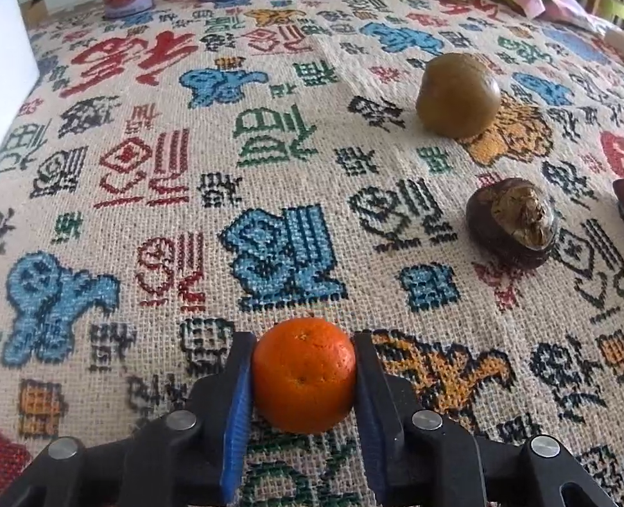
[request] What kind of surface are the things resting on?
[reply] A woven cloth with colourful patterns
[request] Can you tell how much farther the camera is from the patterned tablecloth at 190,217 than from the small orange at 303,374? Answer in a sentence.
[reply] I'd say 69 mm.
[request] Is the round olive-green fruit at 459,95 nearer the camera than the spot at 512,223 is? (yes/no)
[reply] no
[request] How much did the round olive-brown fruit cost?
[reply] The photo doesn't show a price, so I can't tell what it cost.
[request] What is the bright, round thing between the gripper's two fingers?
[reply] A small orange or mandarin
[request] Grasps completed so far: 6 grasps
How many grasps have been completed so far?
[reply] So far, 6 grasps have been completed.
